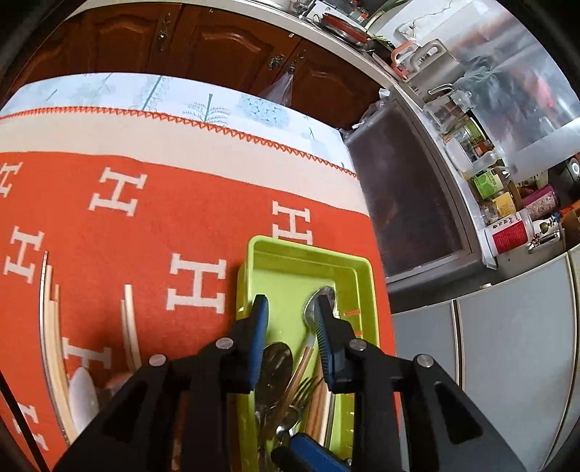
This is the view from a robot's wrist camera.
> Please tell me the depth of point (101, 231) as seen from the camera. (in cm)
That's 13 centimetres.
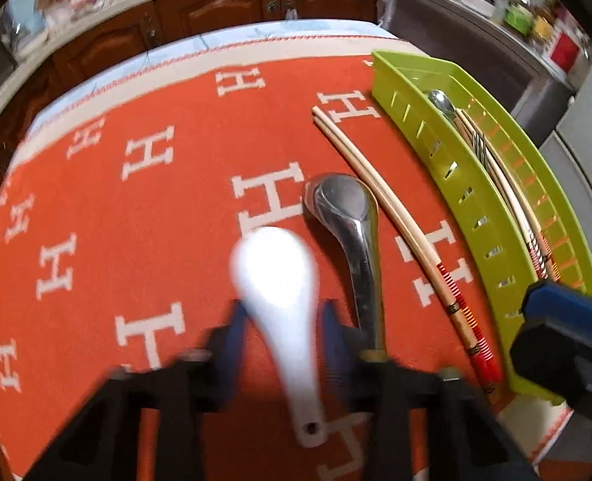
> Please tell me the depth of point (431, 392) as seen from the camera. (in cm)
That's 6 centimetres.
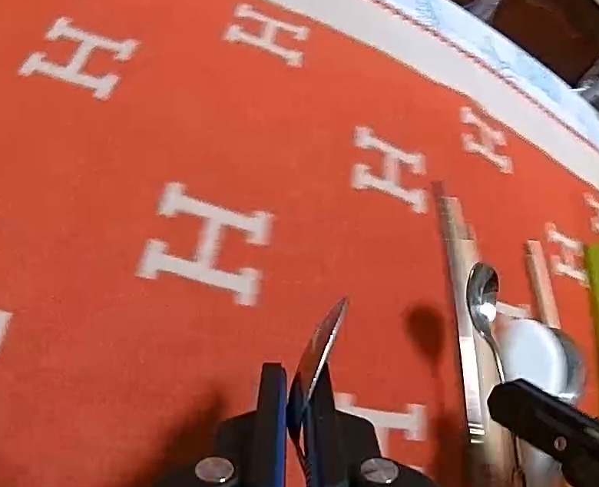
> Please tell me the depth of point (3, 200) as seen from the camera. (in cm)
That's 15 centimetres.
